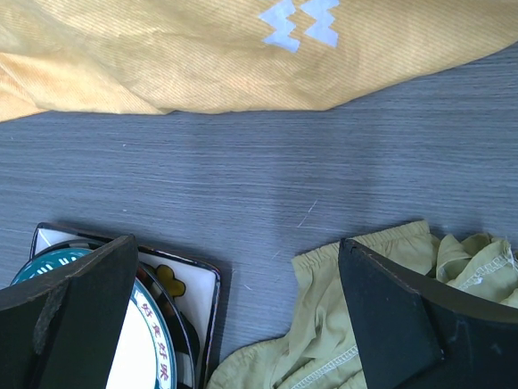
The estimated depth of the green cloth at x=305, y=374 from the camera is 26.3 cm.
